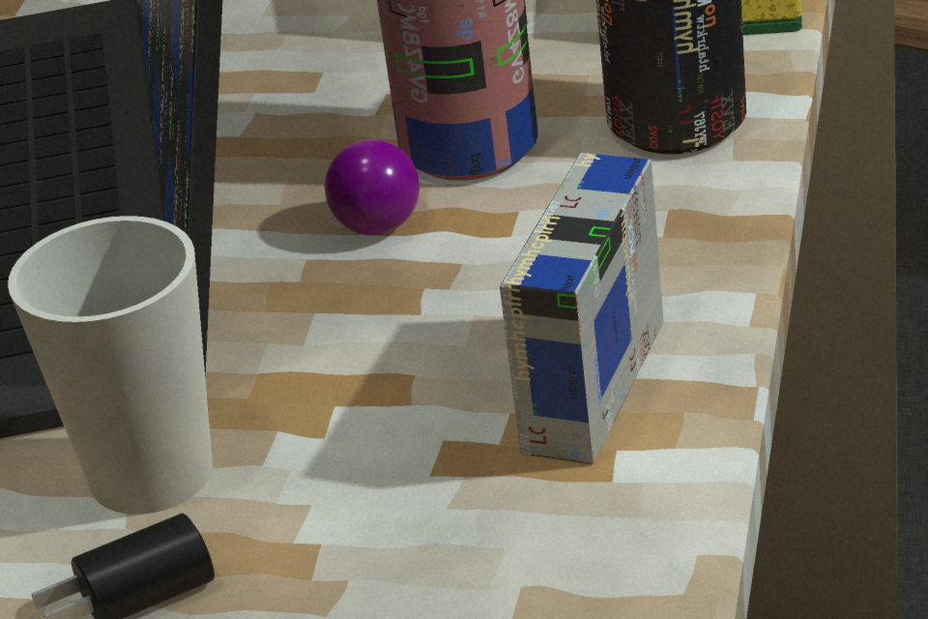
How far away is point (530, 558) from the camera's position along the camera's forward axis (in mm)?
796

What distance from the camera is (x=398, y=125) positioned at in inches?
39.46

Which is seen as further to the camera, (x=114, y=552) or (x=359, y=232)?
(x=359, y=232)

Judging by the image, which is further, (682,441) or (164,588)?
(682,441)

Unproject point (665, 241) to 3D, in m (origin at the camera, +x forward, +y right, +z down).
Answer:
(0.948, 0.082, -0.028)

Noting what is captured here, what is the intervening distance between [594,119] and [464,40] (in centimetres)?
9.9

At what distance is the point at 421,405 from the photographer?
87.4 cm

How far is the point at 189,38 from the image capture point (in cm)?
83.4

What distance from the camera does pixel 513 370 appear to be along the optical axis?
821 mm

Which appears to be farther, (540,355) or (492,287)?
(492,287)

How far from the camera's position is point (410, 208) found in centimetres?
96.2

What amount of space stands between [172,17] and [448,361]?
0.173m

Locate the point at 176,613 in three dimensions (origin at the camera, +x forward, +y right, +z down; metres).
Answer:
(0.793, -0.098, 0.104)

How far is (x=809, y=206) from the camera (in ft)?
5.436

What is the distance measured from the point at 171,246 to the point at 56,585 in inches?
4.97

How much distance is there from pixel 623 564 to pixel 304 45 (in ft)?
1.372

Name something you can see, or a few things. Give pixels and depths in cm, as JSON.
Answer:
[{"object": "box", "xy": [583, 307], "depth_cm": 80.1}, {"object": "cup", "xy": [123, 357], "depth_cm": 79.1}]

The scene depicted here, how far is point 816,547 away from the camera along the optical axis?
1.840 meters
